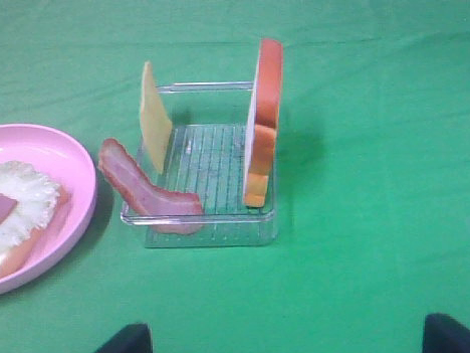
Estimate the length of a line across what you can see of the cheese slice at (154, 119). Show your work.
True span ≈ 10.0 cm
Endpoints: (144, 65), (164, 164)
Span in the image = √((164 − 144)² + (164 − 65)²) = 101 px
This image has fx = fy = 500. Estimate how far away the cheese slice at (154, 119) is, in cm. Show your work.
Distance from the camera = focal length × true span ÷ span in the image = 500 × 10.0 ÷ 101 = 49.5 cm
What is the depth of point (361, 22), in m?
0.694
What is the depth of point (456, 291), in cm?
42.5
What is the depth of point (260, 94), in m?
0.405
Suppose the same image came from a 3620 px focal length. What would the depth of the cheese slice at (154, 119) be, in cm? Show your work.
Distance from the camera = focal length × true span ÷ span in the image = 3620 × 10.0 ÷ 101 = 358.4 cm
